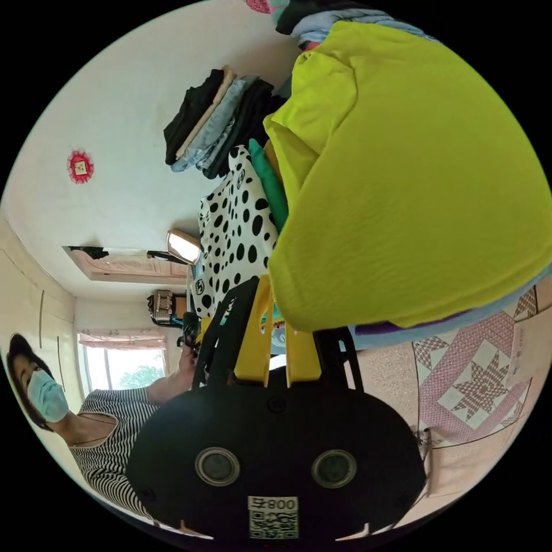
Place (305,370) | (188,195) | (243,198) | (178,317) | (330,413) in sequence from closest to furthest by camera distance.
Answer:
1. (330,413)
2. (305,370)
3. (243,198)
4. (188,195)
5. (178,317)

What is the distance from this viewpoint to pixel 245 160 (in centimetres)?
30.3

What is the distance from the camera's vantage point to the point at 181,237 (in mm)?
1399

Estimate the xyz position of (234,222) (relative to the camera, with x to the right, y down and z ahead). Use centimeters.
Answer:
(-9.6, -12.7, 33.3)

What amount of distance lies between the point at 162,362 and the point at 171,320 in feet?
4.33

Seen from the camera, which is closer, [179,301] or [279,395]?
[279,395]

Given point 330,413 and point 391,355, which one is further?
point 391,355

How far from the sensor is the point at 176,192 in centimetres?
102.1

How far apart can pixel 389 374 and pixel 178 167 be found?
1341 mm

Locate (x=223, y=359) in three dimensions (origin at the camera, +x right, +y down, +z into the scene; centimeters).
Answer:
(-2.4, 3.4, 6.2)

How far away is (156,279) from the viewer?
2451 mm

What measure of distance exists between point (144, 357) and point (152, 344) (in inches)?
18.56

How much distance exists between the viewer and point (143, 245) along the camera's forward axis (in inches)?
58.17

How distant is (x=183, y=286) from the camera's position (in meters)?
2.82

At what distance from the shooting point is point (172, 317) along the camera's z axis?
276.0 cm

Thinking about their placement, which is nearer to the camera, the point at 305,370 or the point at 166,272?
the point at 305,370

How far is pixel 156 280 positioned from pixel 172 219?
179.3 centimetres

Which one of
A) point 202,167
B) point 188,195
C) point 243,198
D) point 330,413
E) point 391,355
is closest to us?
point 330,413

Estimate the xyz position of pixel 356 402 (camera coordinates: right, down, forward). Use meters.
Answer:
(0.028, 0.044, 0.044)

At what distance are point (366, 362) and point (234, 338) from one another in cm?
98.7

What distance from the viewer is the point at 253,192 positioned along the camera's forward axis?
0.27m

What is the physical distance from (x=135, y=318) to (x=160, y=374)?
1.44 metres

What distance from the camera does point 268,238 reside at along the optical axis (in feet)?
0.82
